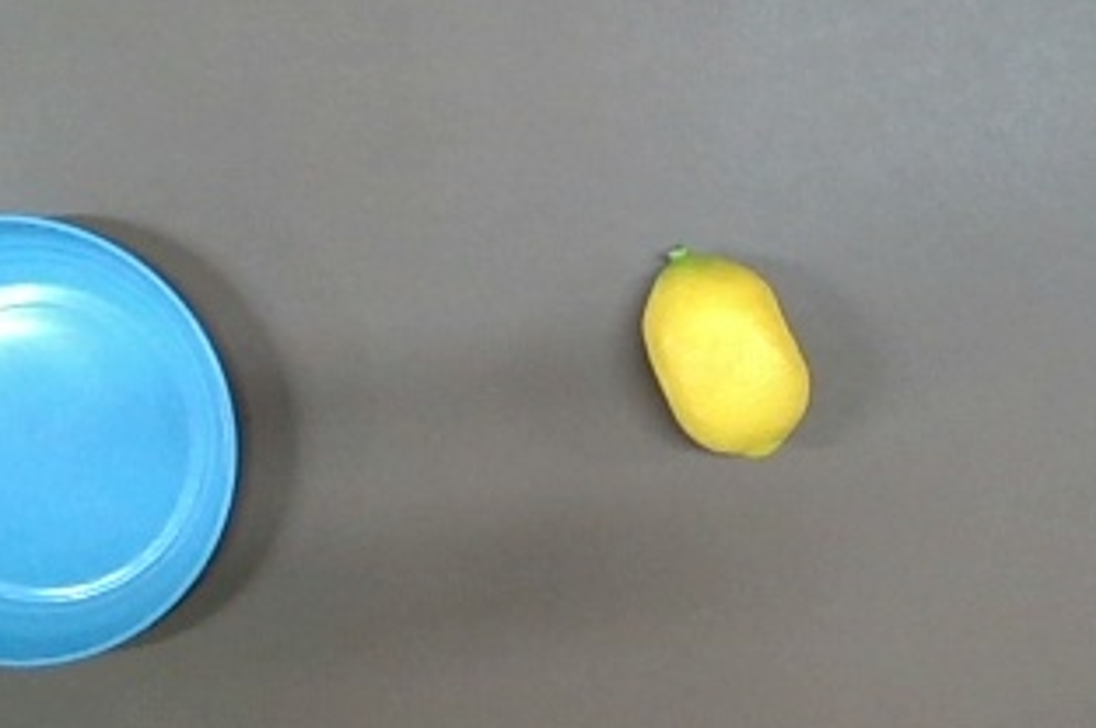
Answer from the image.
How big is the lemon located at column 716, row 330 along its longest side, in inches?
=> My estimate is 3.6 inches.
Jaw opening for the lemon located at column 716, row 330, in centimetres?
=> Best guess: 5.4 centimetres.
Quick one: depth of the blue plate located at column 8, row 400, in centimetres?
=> Depth: 59.6 centimetres.
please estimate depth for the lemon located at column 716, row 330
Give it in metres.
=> Roughly 0.532 metres.
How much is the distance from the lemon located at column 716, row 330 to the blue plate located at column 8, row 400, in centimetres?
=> Roughly 32.1 centimetres.
